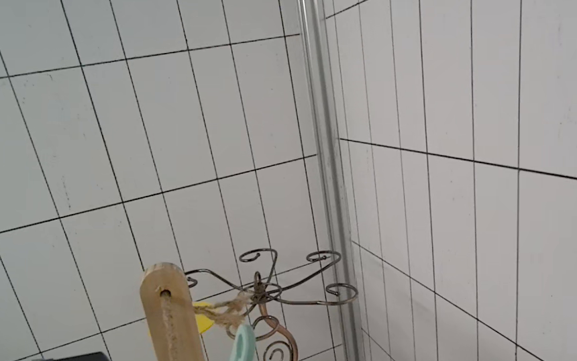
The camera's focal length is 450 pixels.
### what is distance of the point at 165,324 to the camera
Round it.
26 cm from the camera.

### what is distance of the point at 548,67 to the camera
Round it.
33 cm from the camera.

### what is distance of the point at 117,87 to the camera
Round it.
65 cm from the camera.

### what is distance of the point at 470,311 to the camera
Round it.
46 cm from the camera.

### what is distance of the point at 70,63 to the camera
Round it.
63 cm from the camera.

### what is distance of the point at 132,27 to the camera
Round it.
65 cm from the camera.

